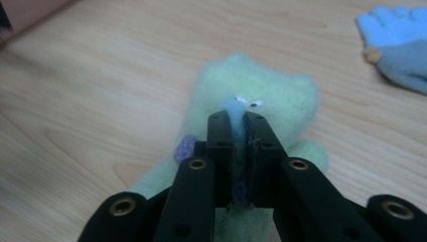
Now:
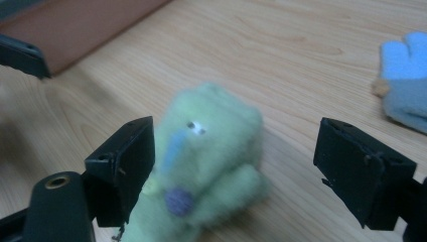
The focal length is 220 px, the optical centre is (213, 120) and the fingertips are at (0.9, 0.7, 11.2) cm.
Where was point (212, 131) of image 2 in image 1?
[268, 105]
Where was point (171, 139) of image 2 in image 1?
[229, 115]
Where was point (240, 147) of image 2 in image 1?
[305, 121]
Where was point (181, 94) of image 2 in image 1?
[209, 66]
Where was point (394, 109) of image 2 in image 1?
[398, 71]
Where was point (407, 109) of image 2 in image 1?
[409, 70]
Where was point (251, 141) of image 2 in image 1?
[312, 113]
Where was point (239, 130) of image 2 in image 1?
[299, 101]
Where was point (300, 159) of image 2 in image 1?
[329, 130]
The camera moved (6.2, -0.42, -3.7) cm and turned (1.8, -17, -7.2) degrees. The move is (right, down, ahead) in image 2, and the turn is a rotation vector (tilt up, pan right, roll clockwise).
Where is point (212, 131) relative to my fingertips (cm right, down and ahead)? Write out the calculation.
Same point in image 1: (268, 105)
Lens distortion: small
Corrected for the turn = (268, 105) rotated by (-1.8, 17, 7.2) degrees = (346, 123)
Parallax in x = 346 − 212 = 134 px
Pixels from centre = 346 − 213 = 133 px
Depth = (focal length × move right − pixels from centre × move ahead) ÷ parallax = (220 × 6.2 − 133 × (-3.7)) ÷ 134 = (1364 − (-492.1)) ÷ 134 = 1856.1 ÷ 134 = 13.9 cm
Right of the camera = (x − centre x) × depth ÷ focal length = (212 − 213) × 13.9 ÷ 220 = -0.1 cm
Down from the camera = (y − centre y) × depth ÷ focal length = (131 − 120) × 13.9 ÷ 220 = 0.7 cm
From the fingertips = (right, down, depth) − fingertips = (-0.1, 0.7, 13.9) − (0.9, 0.7, 11.2) = (-1.0, 0.0, 2.7) cm
Between the fingers? no
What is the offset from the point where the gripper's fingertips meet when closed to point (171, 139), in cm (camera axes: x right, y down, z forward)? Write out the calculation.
Same point in image 1: (229, 115)
Lens distortion: small
Corrected for the turn = (229, 115) rotated by (-1.8, 17, 7.2) degrees = (298, 128)
Parallax in x = 298 − 171 = 127 px
Pixels from centre = 298 − 213 = 85 px
Depth = (focal length × move right − pixels from centre × move ahead) ÷ parallax = (220 × 6.2 − 85 × (-3.7)) ÷ 127 = (1364 − (-314.5)) ÷ 127 = 1678.5 ÷ 127 = 13.2 cm
Right of the camera = (x − centre x) × depth ÷ focal length = (171 − 213) × 13.2 ÷ 220 = -2.5 cm
Down from the camera = (y − centre y) × depth ÷ focal length = (139 − 120) × 13.2 ÷ 220 = 1.1 cm
From the fingertips = (right, down, depth) − fingertips = (-2.5, 1.1, 13.2) − (0.9, 0.7, 11.2) = (-3.4, 0.4, 2.0) cm
Between the fingers? no
